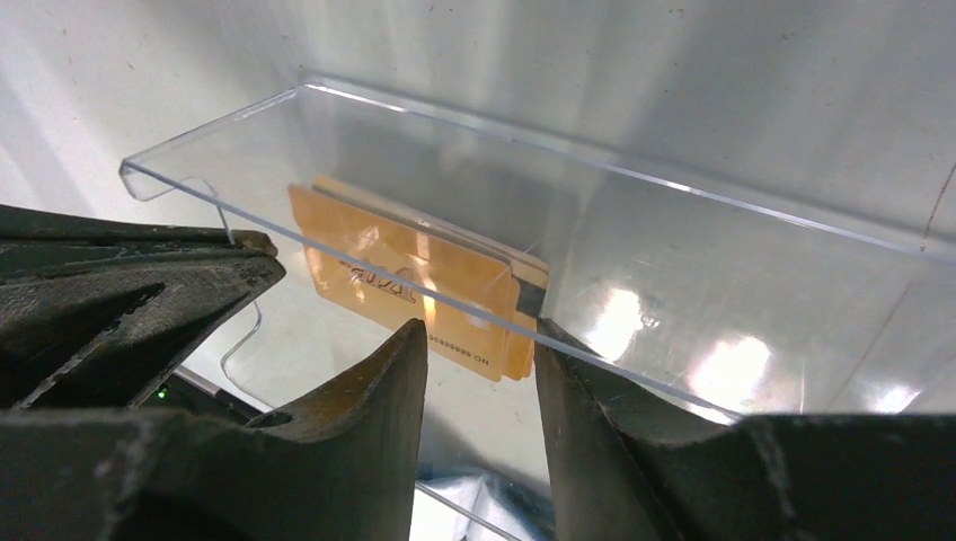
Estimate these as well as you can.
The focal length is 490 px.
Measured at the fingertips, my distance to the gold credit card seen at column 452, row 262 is 2 cm.
